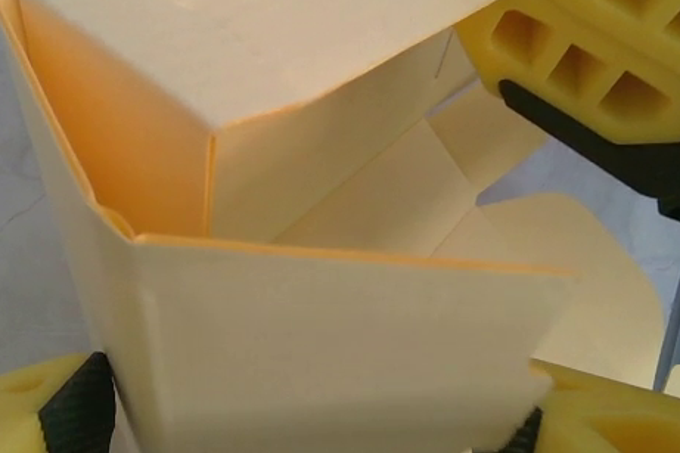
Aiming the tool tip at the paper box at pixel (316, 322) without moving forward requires 0 centimeters to the right and 3 centimeters up.
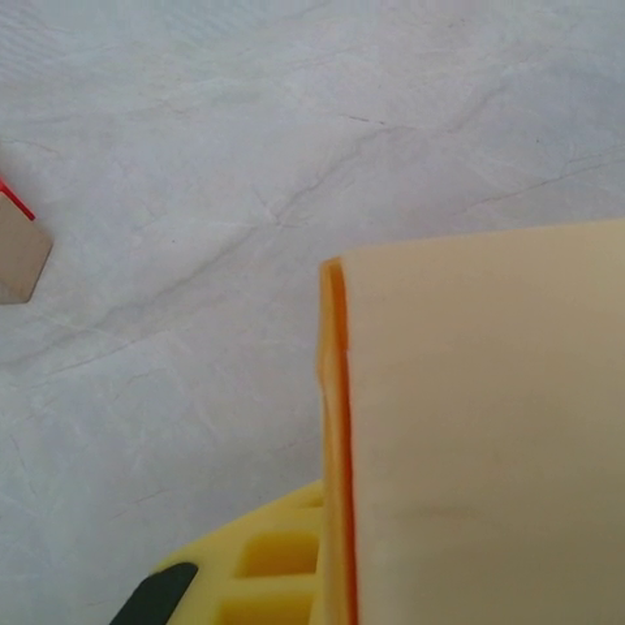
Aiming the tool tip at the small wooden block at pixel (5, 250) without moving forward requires 13 centimeters to the left and 1 centimeter up.
